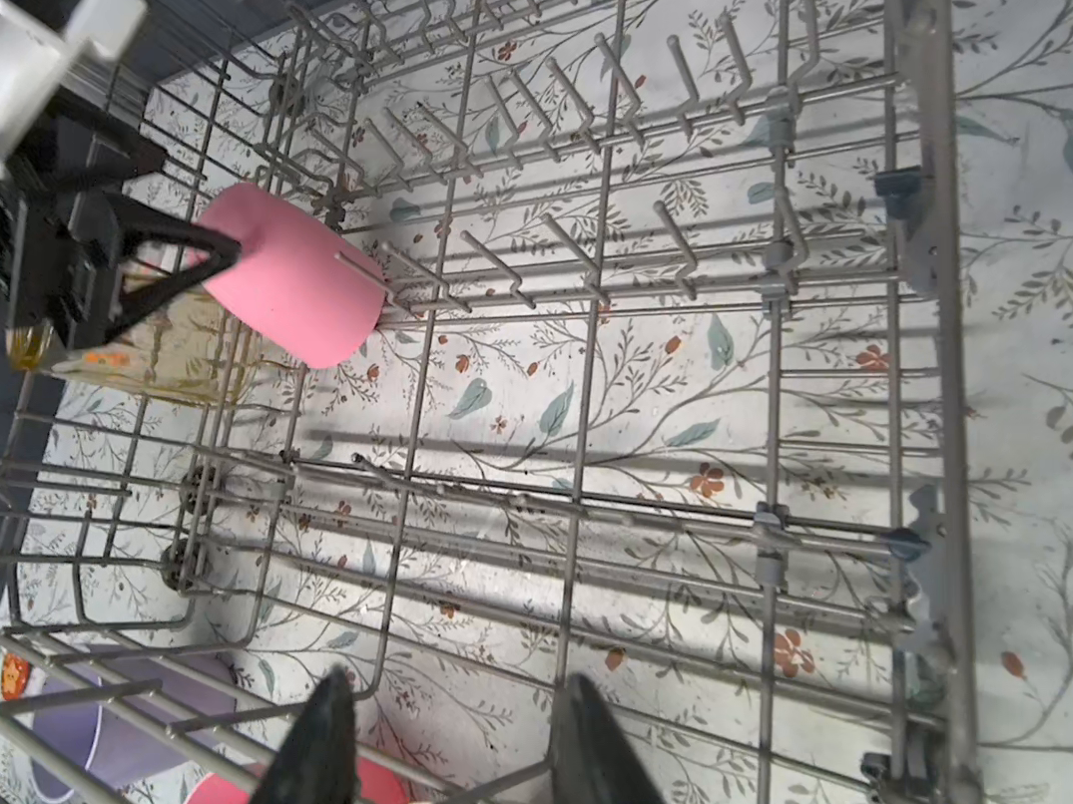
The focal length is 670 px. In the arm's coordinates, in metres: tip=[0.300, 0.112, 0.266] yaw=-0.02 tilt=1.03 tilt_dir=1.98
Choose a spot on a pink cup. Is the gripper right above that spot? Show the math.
Pink cup: at (299, 294)
Going straight down, the gripper lands at: (767, 670)
Error right in the image ≈ -0.207 m
Error up in the image ≈ 0.185 m
Image right, in the arm's axes = (cos(yaw), sin(yaw)) = (cos(-0.02), sin(-0.02)) = (1.000, -0.020)
Image up, in the arm's axes = (-sin(yaw), cos(yaw)) = (0.020, 1.000)
Move = error right · image right + error up · image up = -0.207 · (1.000, -0.020) + 0.185 · (0.020, 1.000) = (-0.203, 0.189) m
Target = tip + move = (0.300, 0.112) + (-0.203, 0.189) = (0.097, 0.301) m
Length of the move = √((-0.203)² + 0.189²) = 0.277 m
Lined up (within 0.02 m)? 0.277 ≥ 0.02, so no
